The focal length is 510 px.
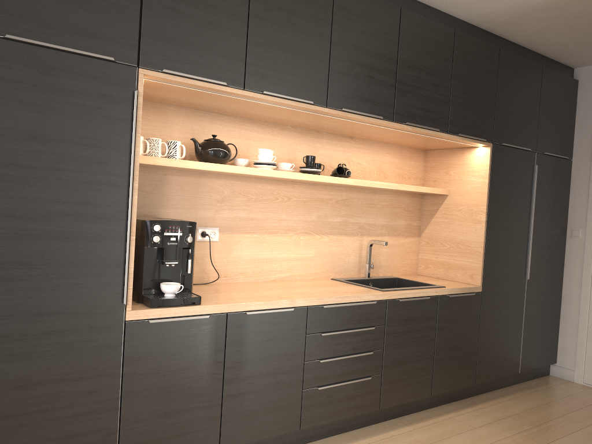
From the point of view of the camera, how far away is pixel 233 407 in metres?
2.57

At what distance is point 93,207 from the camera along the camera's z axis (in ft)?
6.94

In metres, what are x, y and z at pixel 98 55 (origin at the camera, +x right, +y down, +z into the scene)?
(-0.80, -0.67, 2.07)

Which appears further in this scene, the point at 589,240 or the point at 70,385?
the point at 589,240

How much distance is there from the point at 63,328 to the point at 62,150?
0.72m

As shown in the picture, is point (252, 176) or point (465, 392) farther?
point (465, 392)

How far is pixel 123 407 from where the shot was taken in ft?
7.34

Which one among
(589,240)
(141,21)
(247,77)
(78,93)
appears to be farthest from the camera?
(589,240)

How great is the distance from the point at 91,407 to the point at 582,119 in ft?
14.2

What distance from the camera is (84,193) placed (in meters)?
2.09

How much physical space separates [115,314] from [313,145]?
1840 mm

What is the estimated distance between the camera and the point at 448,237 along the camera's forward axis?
400cm

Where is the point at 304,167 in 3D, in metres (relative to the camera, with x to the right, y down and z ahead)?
(0.06, -0.35, 3.25)

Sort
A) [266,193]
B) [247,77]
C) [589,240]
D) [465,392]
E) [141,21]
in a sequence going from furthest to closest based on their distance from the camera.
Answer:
[589,240] → [465,392] → [266,193] → [247,77] → [141,21]

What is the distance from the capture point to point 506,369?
4034mm

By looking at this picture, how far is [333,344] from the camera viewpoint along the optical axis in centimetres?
294

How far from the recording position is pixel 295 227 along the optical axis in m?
3.47

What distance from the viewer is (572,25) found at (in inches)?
138

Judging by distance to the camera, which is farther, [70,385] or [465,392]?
[465,392]

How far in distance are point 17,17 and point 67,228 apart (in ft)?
2.66

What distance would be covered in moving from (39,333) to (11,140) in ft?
2.47

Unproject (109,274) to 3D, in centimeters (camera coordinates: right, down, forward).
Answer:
(-79, 22, 217)

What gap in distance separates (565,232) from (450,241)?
1228 millimetres
